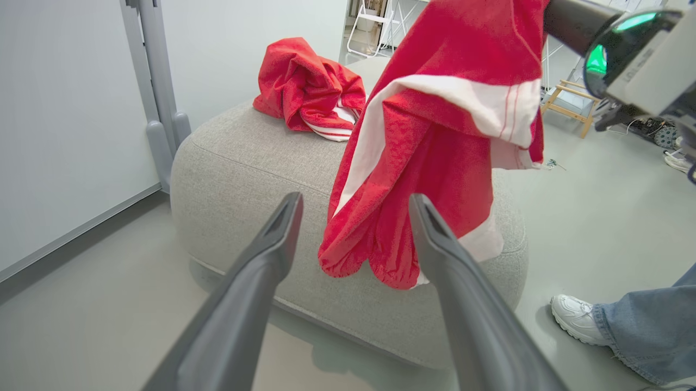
The camera is separated from the hanging garment at x=435, y=136 by 19.0 cm.
The range from the camera to the surface at x=396, y=338 is 37.0 cm.
The camera sees the surface at x=172, y=271 at a depth of 55.0 cm.
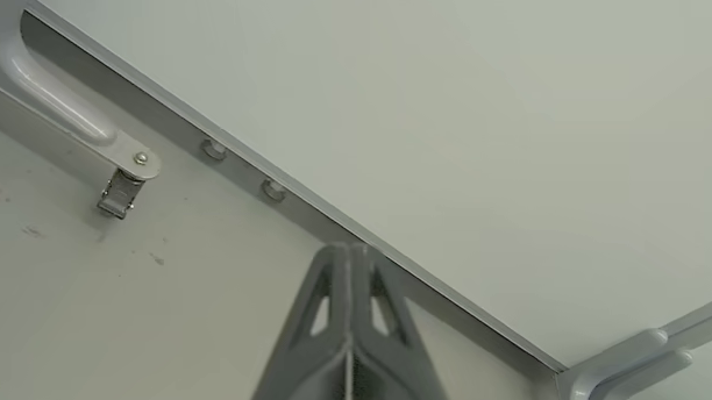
The camera is separated from the surface at x=85, y=92 by 70.9 cm.
The range from the camera to the surface at x=90, y=248 is 58.4 cm.
The camera sees the surface at x=639, y=90 at a depth of 62.4 cm.
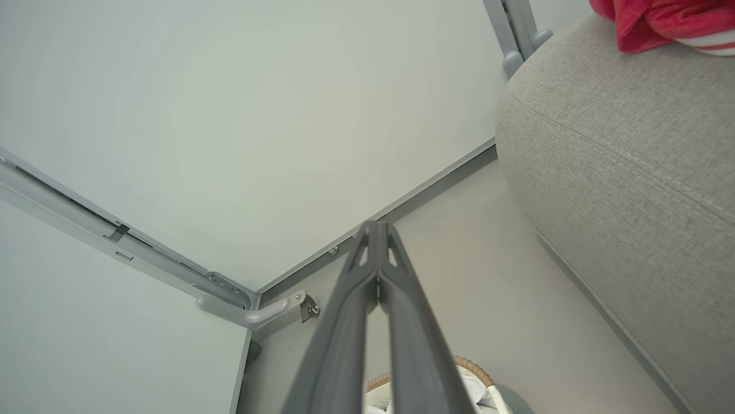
The camera is separated from the surface at x=556, y=161 by 26.8 cm.
The range from the camera to the surface at x=603, y=64 is 24.1 cm.
The camera sees the sofa at x=620, y=150 at a depth of 20.6 cm.
